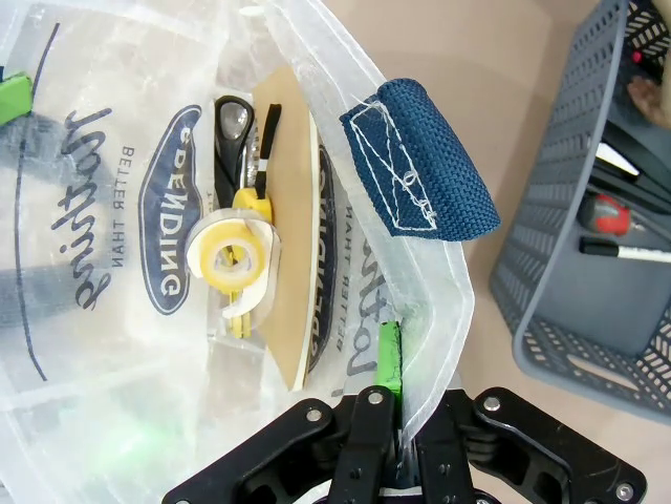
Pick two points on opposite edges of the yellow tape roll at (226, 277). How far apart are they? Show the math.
Actual size ≈ 3.7 cm
Edge pixels: (206, 234), (253, 281)
Size in pixels = √((253 - 206)² + (281 - 234)²) = 66 px
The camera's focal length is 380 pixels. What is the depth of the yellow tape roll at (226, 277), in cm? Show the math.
Distance = focal length × actual size / size in pixels = 380 × 3.7 / 66 = 21.3 cm
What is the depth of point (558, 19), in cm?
27.6
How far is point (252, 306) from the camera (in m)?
0.219
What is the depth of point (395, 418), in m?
0.102
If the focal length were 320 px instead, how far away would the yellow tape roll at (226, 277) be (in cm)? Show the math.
Distance = focal length × actual size / size in pixels = 320 × 3.7 / 66 = 17.9 cm
